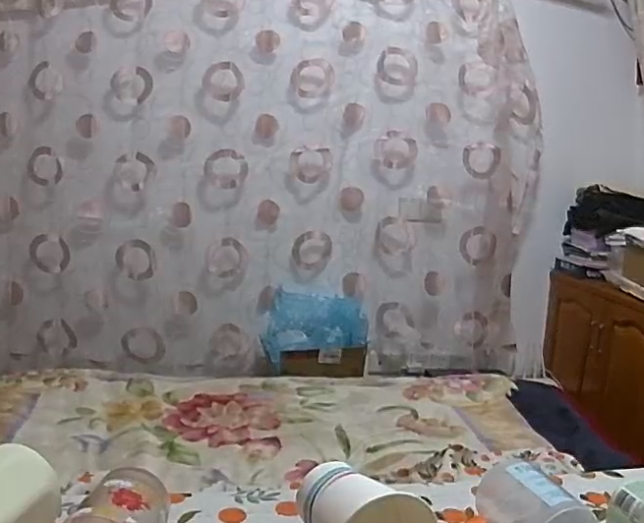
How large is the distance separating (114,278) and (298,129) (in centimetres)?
86.1

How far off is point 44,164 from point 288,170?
88.6cm

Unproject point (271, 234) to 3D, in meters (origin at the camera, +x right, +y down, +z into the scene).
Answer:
(-0.181, -0.101, 2.223)

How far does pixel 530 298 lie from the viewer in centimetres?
239.3

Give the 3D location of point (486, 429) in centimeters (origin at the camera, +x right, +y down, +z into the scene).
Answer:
(37.6, 36.2, 129.6)

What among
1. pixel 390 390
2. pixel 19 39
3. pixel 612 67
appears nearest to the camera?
pixel 390 390

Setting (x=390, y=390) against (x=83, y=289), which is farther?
(x=83, y=289)

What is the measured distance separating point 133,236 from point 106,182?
22.5 centimetres

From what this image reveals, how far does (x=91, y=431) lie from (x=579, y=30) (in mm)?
2388

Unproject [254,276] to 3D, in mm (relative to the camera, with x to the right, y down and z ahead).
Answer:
(-248, 55, 2226)

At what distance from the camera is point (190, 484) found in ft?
3.216

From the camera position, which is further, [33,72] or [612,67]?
[612,67]

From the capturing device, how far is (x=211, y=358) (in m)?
2.220

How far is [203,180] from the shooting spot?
2159 mm

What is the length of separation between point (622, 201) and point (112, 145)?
6.205 feet

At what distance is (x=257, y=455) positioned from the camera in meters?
1.113

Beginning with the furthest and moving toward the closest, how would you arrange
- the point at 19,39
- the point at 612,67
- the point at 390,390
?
the point at 612,67 → the point at 19,39 → the point at 390,390

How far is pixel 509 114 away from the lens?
7.456 ft

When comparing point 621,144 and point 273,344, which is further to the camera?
point 621,144

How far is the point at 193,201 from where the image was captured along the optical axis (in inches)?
85.00

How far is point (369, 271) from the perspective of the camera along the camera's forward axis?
228.3 centimetres

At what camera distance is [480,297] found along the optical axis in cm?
230.9

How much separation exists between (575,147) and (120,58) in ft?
5.853
